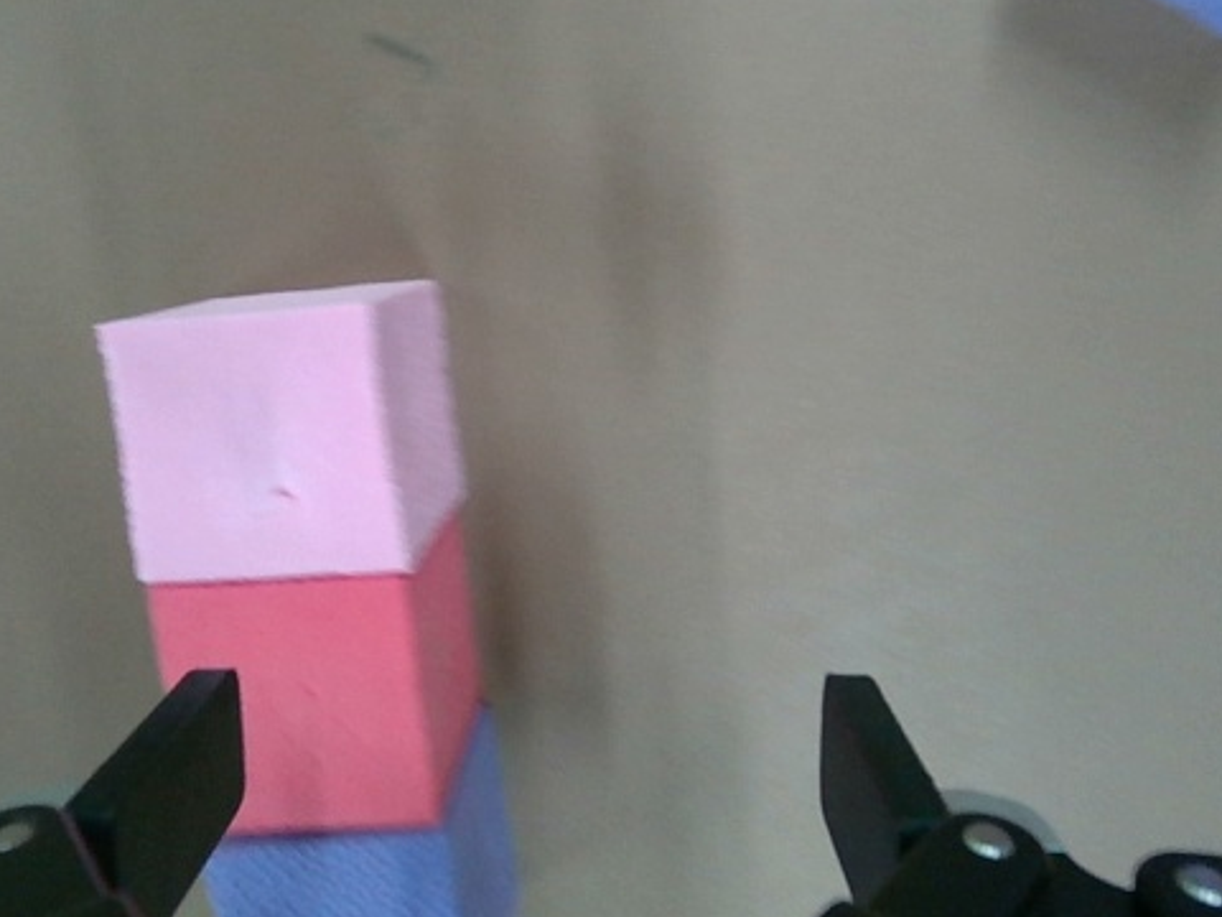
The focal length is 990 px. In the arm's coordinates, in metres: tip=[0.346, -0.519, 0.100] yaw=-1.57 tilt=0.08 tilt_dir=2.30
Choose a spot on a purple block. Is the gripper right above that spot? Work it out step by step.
Purple block: pixel (378, 892)
Going straight down, the gripper lands at: (579, 528)
Offset right in the image ≈ -0.042 m
Offset up in the image ≈ -0.064 m
Image right, in the arm's axes = (cos(yaw), sin(yaw)) = (cos(-1.57), sin(-1.57)) = (0.001, -1.000)
Image up, in the arm's axes = (-sin(yaw), cos(yaw)) = (1.000, 0.001)
Move = offset right × image right + offset up × image up = -0.042 × (0.001, -1.000) + (-0.064) × (1.000, 0.001) = (-0.064, 0.042) m
New position = tip + move = (0.346, -0.519) + (-0.064, 0.042) = (0.282, -0.477) m
Length of the move = √((-0.064)² + 0.042²) = 0.077 m
Lined up (within 0.02 m)? 0.077 ≥ 0.02, so no
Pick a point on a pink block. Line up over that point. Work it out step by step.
Pink block: pixel (283, 421)
Going straight down, the gripper lands at: (579, 528)
Offset right in the image ≈ -0.057 m
Offset up in the image ≈ 0.043 m
Image right, in the arm's axes = (cos(yaw), sin(yaw)) = (cos(-1.57), sin(-1.57)) = (0.001, -1.000)
Image up, in the arm's axes = (-sin(yaw), cos(yaw)) = (1.000, 0.001)
Move = offset right × image right + offset up × image up = -0.057 × (0.001, -1.000) + 0.043 × (1.000, 0.001) = (0.043, 0.057) m
New position = tip + move = (0.346, -0.519) + (0.043, 0.057) = (0.389, -0.462) m
Length of the move = √(0.043² + 0.057²) = 0.071 m
Already lined up (within 0.02 m)? 0.071 ≥ 0.02, so no
